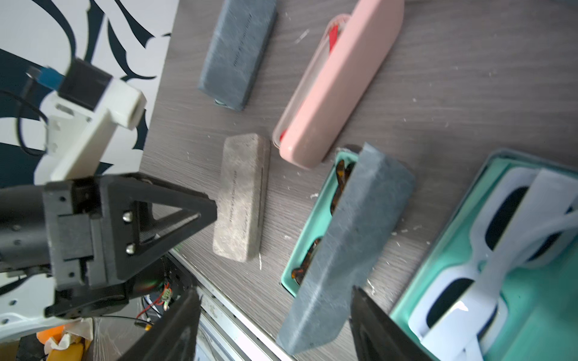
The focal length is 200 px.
1. What is the lateral distance, with direction, from the gripper tips to the teal case at (500, 250)? A rough figure will do. Spell it out.
fifteen centimetres right
